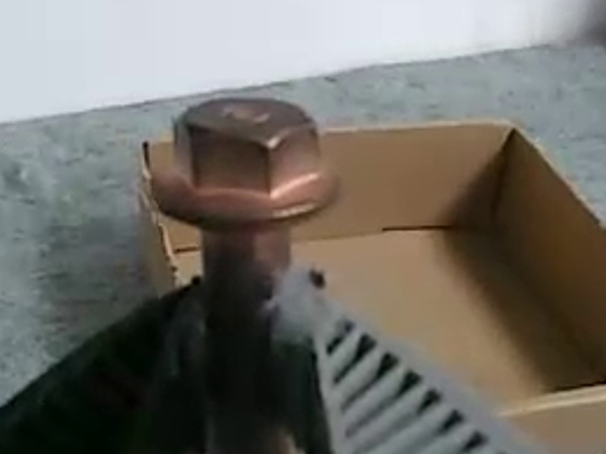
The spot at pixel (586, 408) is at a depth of 29.9cm.
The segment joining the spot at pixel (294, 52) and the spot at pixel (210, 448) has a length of 43.9cm.
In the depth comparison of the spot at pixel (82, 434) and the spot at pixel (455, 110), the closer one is the spot at pixel (82, 434).
